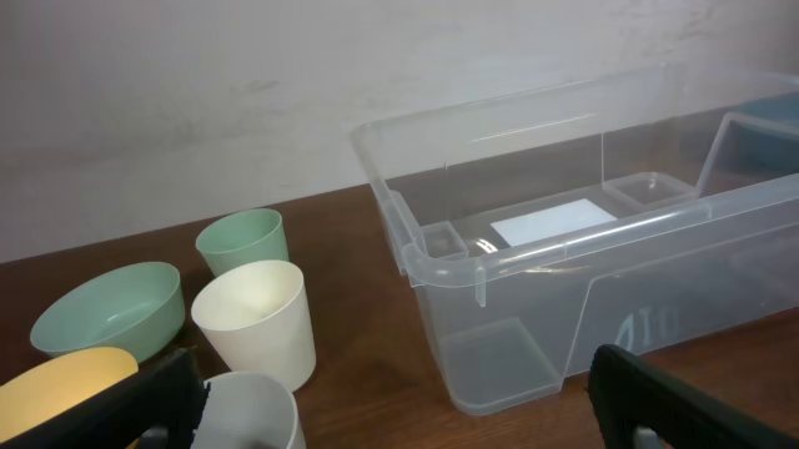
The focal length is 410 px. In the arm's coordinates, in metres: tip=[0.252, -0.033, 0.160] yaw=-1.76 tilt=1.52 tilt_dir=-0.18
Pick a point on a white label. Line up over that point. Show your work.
White label: pixel (576, 216)
Spot straight below the gripper: below the image
Gap right in the image ≈ 0.175 m
Gap up in the image ≈ 0.336 m
Image right, in the arm's axes = (cos(yaw), sin(yaw)) = (cos(-1.76), sin(-1.76)) = (-0.188, -0.982)
Image up, in the arm's axes = (-sin(yaw), cos(yaw)) = (0.982, -0.188)
Move = gap right × image right + gap up × image up = 0.175 × (-0.188, -0.982) + 0.336 × (0.982, -0.188) = (0.297, -0.235) m
Target = tip + move = (0.252, -0.033) + (0.297, -0.235) = (0.549, -0.268) m
Distance to move = √(0.297² + (-0.235)²) = 0.379 m
Lined up already (within 0.02 m)? 0.379 ≥ 0.02, so no
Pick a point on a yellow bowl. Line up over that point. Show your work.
Yellow bowl: pixel (70, 378)
Spot straight below the gripper: below the image
Gap right in the image ≈ -0.271 m
Gap up in the image ≈ 0.139 m
Image right, in the arm's axes = (cos(yaw), sin(yaw)) = (cos(-1.76), sin(-1.76)) = (-0.188, -0.982)
Image up, in the arm's axes = (-sin(yaw), cos(yaw)) = (0.982, -0.188)
Move = gap right × image right + gap up × image up = -0.271 × (-0.188, -0.982) + 0.139 × (0.982, -0.188) = (0.187, 0.240) m
Target = tip + move = (0.252, -0.033) + (0.187, 0.240) = (0.439, 0.207) m
Distance to move = √(0.187² + 0.240²) = 0.304 m
Lined up already (within 0.02 m)? 0.304 ≥ 0.02, so no
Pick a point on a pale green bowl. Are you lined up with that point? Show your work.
Pale green bowl: pixel (122, 312)
Spot straight below the gripper: below the image
Gap right in the image ≈ -0.314 m
Gap up in the image ≈ 0.249 m
Image right, in the arm's axes = (cos(yaw), sin(yaw)) = (cos(-1.76), sin(-1.76)) = (-0.188, -0.982)
Image up, in the arm's axes = (-sin(yaw), cos(yaw)) = (0.982, -0.188)
Move = gap right × image right + gap up × image up = -0.314 × (-0.188, -0.982) + 0.249 × (0.982, -0.188) = (0.304, 0.262) m
Target = tip + move = (0.252, -0.033) + (0.304, 0.262) = (0.556, 0.229) m
Distance to move = √(0.304² + 0.262²) = 0.401 m
Lined up (within 0.02 m)? 0.401 ≥ 0.02, so no
